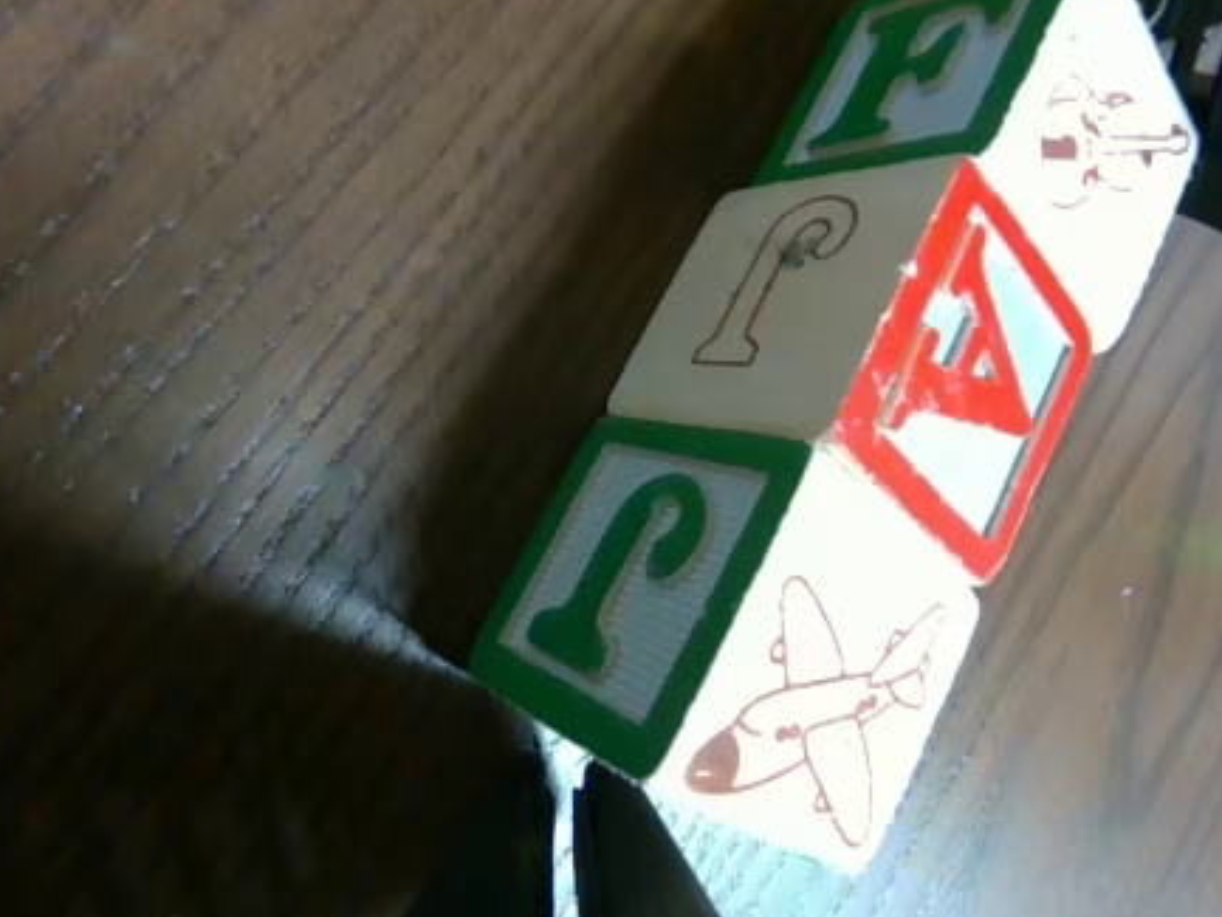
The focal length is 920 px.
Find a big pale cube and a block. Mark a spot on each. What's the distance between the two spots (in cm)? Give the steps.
Big pale cube: at (735, 619), depth ~ 7.0 cm
Block: at (991, 63), depth ~ 8.3 cm
Gap in the image plane ~ 5.5 cm
Depth gap = 8.3 - 7.0 = 1.3 cm
Straight-line distance = sqrt(gap in the image plane**2 + depth gap**2) = sqrt(5.5**2 + 1.3**2) = 5.7 cm
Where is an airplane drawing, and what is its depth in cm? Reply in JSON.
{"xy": [797, 729], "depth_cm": 7.6}
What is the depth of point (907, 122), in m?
0.087
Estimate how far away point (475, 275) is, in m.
0.087
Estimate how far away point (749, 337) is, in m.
0.086
